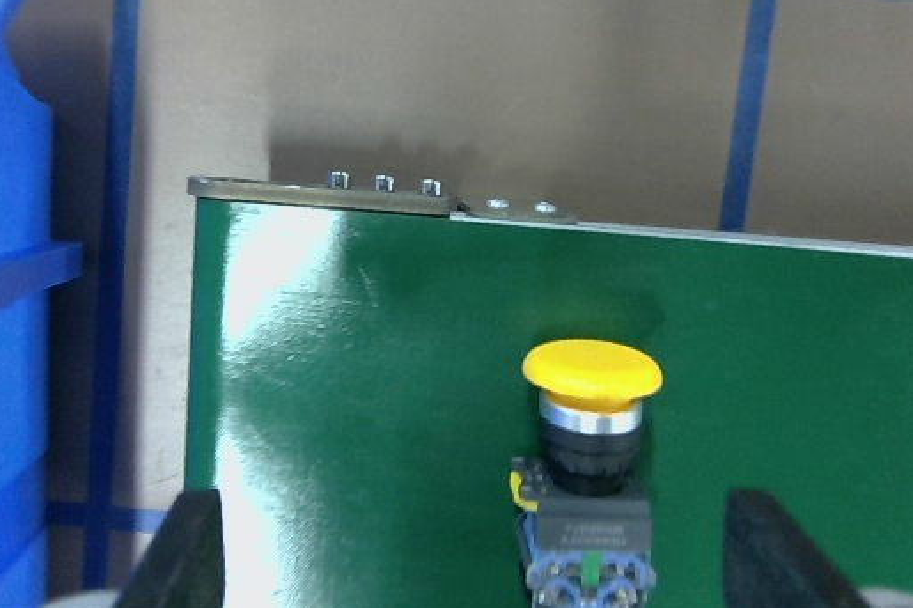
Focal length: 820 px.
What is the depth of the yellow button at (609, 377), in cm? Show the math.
True size ≈ 4.2 cm
Edges: (523, 366), (662, 384)
Size in the image = √((662 − 523)² + (384 − 366)²) = 140 px
Depth = focal length × true size / size in the image = 820 × 4.2 / 140 = 24.6 cm
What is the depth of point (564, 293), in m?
0.25
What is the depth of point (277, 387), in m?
0.26
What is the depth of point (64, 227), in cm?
32.1
